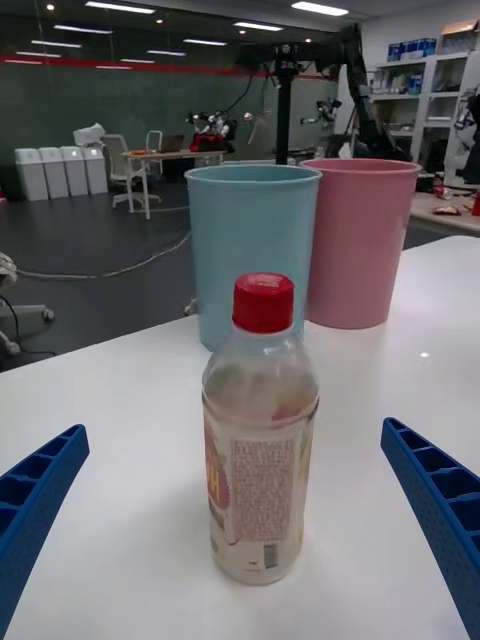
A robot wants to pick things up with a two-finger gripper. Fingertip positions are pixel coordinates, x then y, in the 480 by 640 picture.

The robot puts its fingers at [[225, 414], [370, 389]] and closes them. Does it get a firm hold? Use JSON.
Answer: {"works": false, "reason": "misses"}

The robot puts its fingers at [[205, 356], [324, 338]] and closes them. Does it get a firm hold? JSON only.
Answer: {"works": true}

